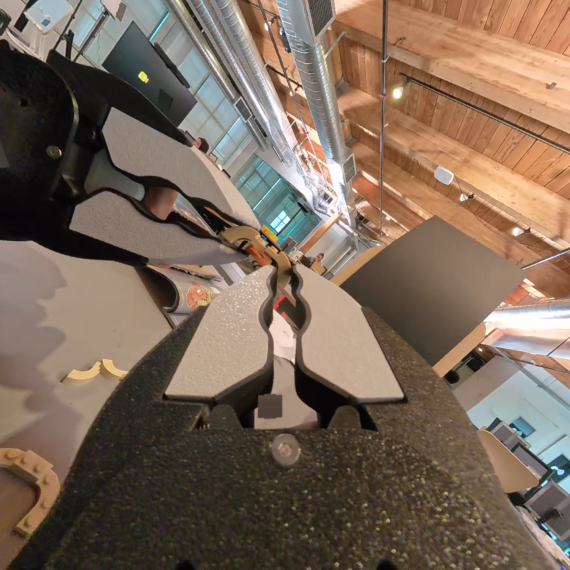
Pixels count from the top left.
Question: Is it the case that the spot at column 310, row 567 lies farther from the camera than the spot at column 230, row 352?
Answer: no

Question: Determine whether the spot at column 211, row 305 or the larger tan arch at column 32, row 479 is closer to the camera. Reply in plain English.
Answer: The spot at column 211, row 305, I think.

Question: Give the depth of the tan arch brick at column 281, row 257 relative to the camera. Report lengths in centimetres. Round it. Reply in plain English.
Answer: That's 14 cm.

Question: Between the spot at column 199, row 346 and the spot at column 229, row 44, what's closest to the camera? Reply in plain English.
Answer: Should be the spot at column 199, row 346.

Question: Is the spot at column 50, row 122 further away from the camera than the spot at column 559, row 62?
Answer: no

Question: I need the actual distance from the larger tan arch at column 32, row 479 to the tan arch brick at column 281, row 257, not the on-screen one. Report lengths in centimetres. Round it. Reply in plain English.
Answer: Roughly 18 cm in a straight line.

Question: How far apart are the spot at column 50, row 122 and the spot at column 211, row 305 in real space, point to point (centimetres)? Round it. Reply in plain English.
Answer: About 12 cm apart.

